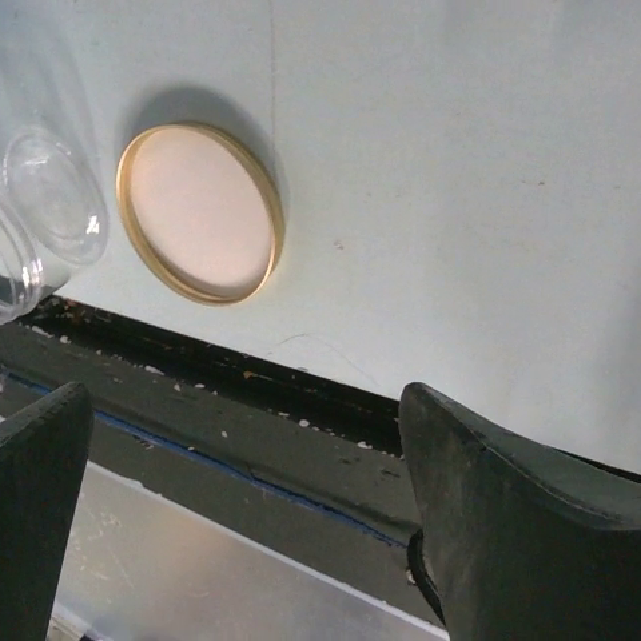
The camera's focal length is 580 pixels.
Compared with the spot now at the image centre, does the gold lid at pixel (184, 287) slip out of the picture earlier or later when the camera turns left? later
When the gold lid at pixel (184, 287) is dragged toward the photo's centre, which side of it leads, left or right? right
